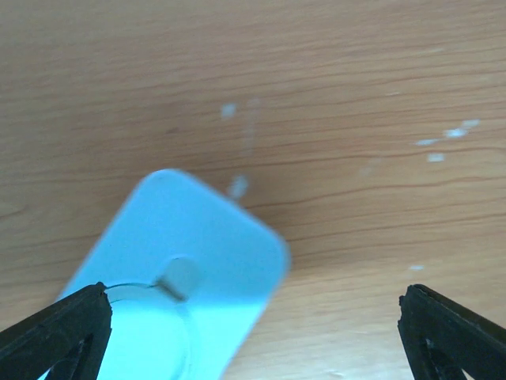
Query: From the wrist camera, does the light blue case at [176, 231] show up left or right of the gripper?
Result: Left
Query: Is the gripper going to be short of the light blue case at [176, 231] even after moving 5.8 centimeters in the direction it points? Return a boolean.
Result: False
